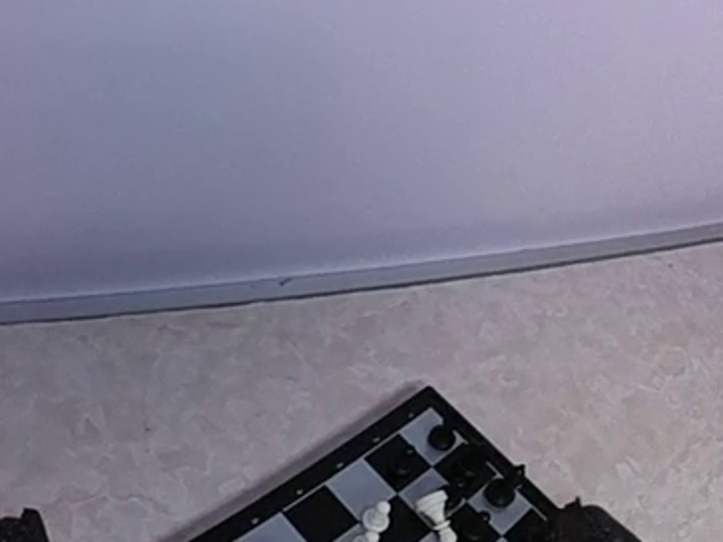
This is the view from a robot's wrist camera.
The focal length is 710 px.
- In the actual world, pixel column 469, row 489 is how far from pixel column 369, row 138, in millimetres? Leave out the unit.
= 251
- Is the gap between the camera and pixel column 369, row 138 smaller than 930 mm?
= yep
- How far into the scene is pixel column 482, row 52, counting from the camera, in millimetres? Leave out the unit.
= 474
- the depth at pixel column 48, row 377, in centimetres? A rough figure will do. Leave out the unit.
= 43
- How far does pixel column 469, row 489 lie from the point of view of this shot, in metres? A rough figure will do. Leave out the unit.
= 0.43
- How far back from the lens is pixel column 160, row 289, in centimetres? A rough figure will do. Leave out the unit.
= 53
